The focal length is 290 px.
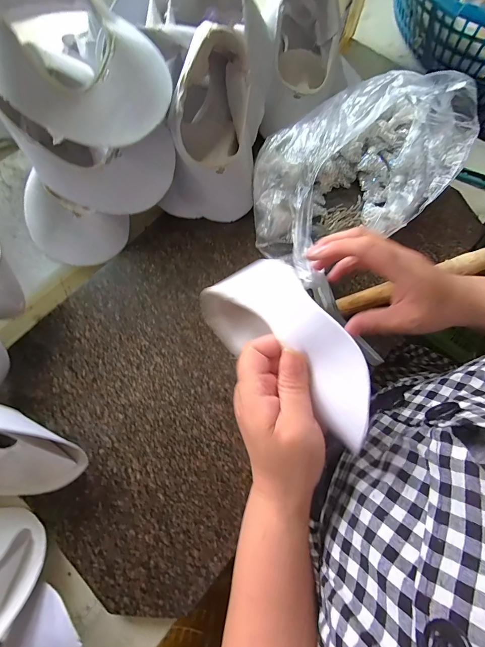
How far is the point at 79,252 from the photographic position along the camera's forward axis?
371 mm

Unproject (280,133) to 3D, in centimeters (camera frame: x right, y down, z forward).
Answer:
(4.8, -24.0, 37.1)

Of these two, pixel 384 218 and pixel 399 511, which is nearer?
pixel 399 511

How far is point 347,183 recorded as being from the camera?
0.41m

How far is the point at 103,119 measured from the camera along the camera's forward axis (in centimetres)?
29.8

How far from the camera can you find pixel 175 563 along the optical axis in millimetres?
290

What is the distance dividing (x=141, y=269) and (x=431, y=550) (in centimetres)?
37.5

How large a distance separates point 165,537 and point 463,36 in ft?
2.44

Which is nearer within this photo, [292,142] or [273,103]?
[292,142]

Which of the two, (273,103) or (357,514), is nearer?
(357,514)

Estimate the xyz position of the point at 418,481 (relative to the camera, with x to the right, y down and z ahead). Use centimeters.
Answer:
(11.8, 10.6, 19.7)

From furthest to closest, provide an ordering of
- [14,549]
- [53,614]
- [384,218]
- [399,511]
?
1. [384,218]
2. [14,549]
3. [53,614]
4. [399,511]

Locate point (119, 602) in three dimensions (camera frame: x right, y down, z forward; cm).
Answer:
(-11.8, 26.7, 28.0)

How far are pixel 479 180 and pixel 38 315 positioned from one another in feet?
2.14

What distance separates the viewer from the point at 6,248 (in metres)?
0.38

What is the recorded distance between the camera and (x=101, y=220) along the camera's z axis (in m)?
0.36

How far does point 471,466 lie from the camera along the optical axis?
17.2 cm

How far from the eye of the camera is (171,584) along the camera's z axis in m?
0.28

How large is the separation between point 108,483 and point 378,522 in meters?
0.26

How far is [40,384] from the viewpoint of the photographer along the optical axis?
33.7 cm

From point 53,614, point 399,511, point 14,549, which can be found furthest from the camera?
point 14,549

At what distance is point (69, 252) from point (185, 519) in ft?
1.11

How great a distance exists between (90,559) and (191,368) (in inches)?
8.28
